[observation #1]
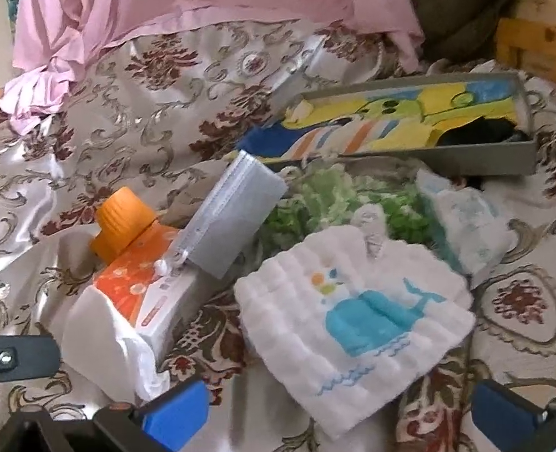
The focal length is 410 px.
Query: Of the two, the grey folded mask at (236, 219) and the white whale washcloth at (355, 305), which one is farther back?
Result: grey folded mask
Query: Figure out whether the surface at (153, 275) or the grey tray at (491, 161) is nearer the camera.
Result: surface at (153, 275)
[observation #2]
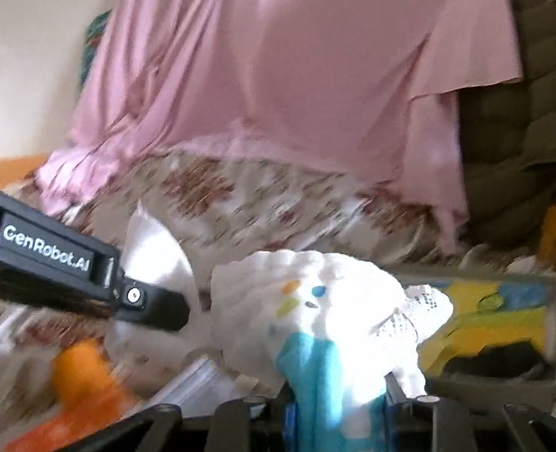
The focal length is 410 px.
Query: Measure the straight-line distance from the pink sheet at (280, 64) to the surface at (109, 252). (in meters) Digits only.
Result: 1.057
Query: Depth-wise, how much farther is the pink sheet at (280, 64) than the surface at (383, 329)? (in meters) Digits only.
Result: 0.944
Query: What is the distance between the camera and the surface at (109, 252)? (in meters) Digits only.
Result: 0.122
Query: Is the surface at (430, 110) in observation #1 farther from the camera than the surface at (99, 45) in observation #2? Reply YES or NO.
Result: NO
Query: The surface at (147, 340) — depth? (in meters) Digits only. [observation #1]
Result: 0.257
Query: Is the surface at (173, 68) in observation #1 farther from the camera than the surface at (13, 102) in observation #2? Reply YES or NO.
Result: NO
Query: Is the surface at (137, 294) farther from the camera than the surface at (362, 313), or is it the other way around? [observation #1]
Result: surface at (137, 294)
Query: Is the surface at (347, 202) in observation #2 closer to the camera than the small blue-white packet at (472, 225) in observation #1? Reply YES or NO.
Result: NO
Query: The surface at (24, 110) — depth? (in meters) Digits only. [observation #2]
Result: 1.215
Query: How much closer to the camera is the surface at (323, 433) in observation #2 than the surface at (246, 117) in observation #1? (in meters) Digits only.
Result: 0.542
